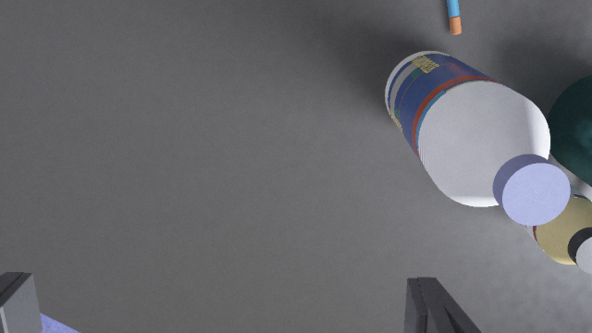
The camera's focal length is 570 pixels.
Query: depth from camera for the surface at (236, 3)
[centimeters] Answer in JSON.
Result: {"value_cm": 43.5}
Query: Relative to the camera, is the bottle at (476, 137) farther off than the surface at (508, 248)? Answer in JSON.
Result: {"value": false}
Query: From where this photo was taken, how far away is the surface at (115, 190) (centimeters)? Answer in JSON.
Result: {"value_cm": 48.5}
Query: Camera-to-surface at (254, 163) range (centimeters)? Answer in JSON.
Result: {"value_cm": 47.8}
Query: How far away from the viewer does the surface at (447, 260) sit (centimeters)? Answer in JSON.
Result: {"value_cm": 50.8}
